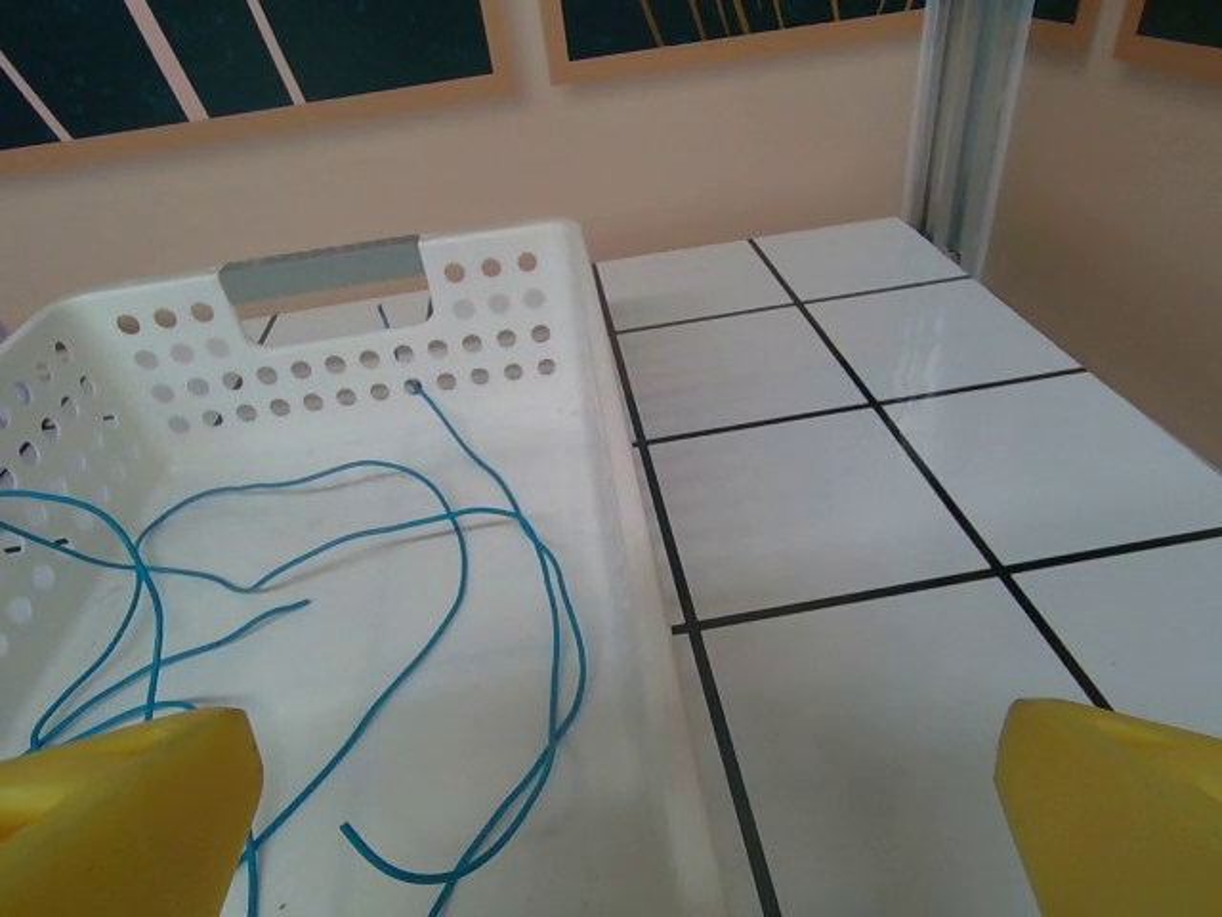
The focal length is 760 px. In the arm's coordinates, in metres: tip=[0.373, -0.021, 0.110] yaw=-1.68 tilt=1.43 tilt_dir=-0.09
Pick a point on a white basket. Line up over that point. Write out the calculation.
White basket: at (142, 402)
Going straight down, the gripper lands at: (642, 823)
Offset right in the picture ≈ -0.205 m
Offset up in the picture ≈ 0.214 m
Picture right, in the arm's axes = (cos(yaw), sin(yaw)) = (cos(-1.68), sin(-1.68)) = (-0.109, -0.994)
Picture up, in the arm's axes = (-sin(yaw), cos(yaw)) = (0.994, -0.109)
Move = offset right * picture right + offset up * picture up = -0.205 * (-0.109, -0.994) + 0.214 * (0.994, -0.109) = (0.235, 0.180) m
Goal = tip + move = (0.373, -0.021) + (0.235, 0.180) = (0.608, 0.159) m
Length of the move = sqrt(0.235^2 + 0.180^2) = 0.296 m
Lined up already (within 0.02 m)? 0.296 >= 0.02, so no
